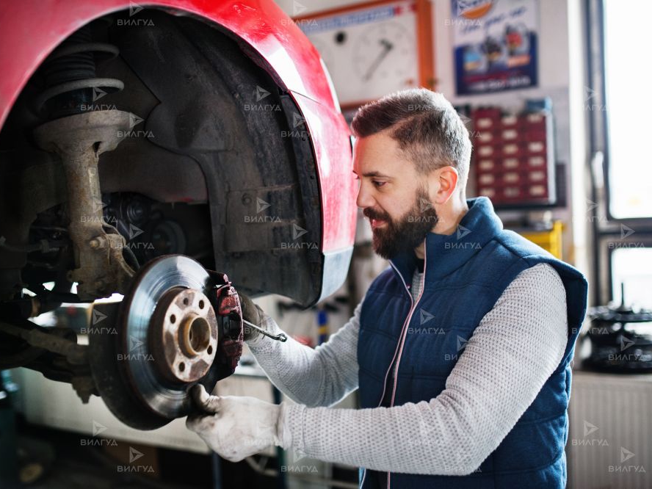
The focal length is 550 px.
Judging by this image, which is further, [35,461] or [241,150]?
[35,461]

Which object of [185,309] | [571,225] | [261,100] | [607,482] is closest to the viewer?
[185,309]

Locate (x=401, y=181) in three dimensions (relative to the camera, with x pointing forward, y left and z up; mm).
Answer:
(1075, -147, 122)

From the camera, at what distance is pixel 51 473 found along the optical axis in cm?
282

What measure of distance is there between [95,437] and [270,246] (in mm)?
2202

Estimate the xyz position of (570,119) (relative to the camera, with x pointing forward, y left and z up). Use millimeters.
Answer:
(2547, -1120, 573)

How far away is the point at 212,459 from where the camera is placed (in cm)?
238

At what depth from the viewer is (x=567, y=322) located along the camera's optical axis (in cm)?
99

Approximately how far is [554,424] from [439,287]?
32 cm

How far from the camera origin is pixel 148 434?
9.37 feet

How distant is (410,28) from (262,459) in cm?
230

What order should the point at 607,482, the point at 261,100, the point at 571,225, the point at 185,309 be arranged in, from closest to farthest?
the point at 185,309
the point at 261,100
the point at 607,482
the point at 571,225

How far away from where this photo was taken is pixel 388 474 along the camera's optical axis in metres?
1.04

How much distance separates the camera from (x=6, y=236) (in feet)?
3.08

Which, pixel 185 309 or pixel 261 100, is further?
pixel 261 100

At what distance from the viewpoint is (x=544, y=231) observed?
243cm

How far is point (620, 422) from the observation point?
2160 millimetres

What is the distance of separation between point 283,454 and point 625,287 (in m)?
1.85

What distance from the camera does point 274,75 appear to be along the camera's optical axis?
937 mm

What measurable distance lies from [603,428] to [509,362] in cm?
165

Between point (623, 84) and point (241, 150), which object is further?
point (623, 84)

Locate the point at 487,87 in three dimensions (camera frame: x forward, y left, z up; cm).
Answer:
(271, -79, 77)

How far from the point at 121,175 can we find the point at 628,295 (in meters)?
2.57
